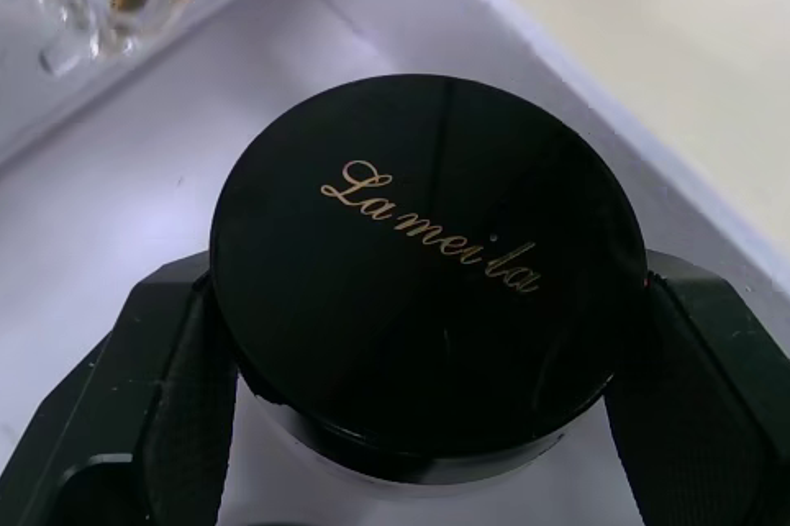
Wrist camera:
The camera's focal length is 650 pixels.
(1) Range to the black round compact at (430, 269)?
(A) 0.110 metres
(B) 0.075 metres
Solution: (B) 0.075 metres
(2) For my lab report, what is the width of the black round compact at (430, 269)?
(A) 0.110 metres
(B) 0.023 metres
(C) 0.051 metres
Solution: (C) 0.051 metres
